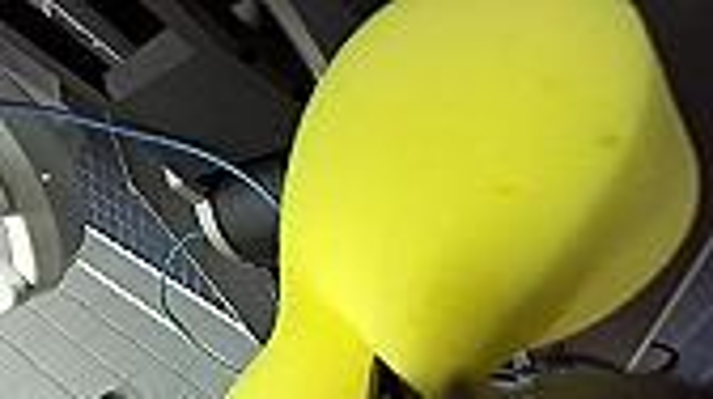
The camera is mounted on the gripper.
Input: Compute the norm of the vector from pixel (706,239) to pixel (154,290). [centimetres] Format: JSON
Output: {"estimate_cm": 112}
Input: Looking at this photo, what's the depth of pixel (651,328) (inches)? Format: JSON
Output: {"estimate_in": 10}
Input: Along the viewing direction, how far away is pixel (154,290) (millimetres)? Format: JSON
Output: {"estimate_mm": 1021}
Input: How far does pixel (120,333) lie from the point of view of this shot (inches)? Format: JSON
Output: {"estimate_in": 35}
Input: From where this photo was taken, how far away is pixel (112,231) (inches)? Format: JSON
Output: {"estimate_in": 44}
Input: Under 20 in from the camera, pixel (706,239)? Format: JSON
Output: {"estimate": true}
